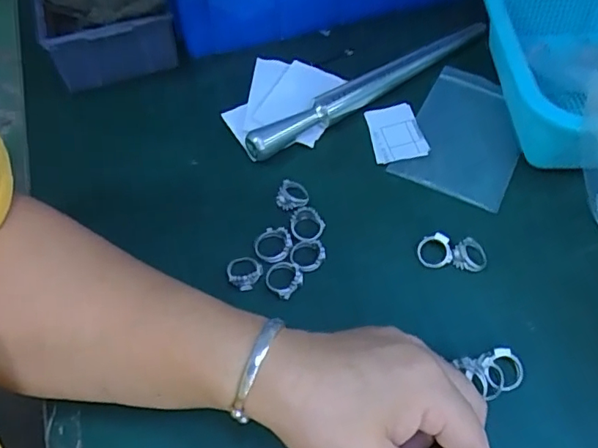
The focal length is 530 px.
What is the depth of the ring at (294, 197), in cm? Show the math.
Opposite edges: (275, 197), (309, 197)
Physical span ≈ 2.3 cm
Span in pixels = 309 − 275 = 34 px
Distance = focal length × physical span / span in pixels = 530 × 2.3 / 34 = 35.9 cm
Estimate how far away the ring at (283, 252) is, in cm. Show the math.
Opposite edges: (253, 245), (292, 245)
Physical span ≈ 2.5 cm
Span in pixels = 292 − 253 = 39 px
Distance = focal length × physical span / span in pixels = 530 × 2.5 / 39 = 34.0 cm
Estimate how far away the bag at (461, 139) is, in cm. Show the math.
Opposite edges: (485, 78), (441, 192)
Physical span ≈ 9.1 cm
Span in pixels = √((485 − 441)² + (192 − 78)²) = 122 px
Distance = focal length × physical span / span in pixels = 530 × 9.1 / 122 = 39.5 cm
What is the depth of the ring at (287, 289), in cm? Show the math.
Opposite edges: (297, 265), (272, 292)
Physical span ≈ 2.3 cm
Span in pixels = √((297 − 272)² + (292 − 265)²) = 37 px
Distance = focal length × physical span / span in pixels = 530 × 2.3 / 37 = 32.9 cm
